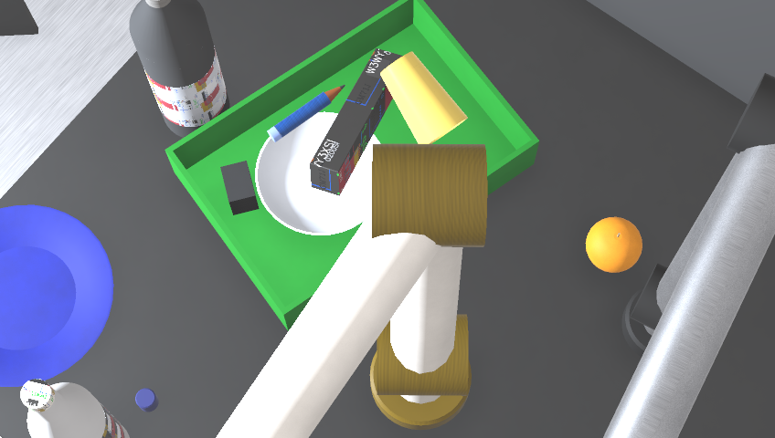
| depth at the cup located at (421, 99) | 1.64 m |
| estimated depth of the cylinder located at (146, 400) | 1.60 m |
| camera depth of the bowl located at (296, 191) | 1.71 m |
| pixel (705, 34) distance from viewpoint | 1.69 m |
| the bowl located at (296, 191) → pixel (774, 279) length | 0.61 m |
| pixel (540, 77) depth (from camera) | 1.77 m |
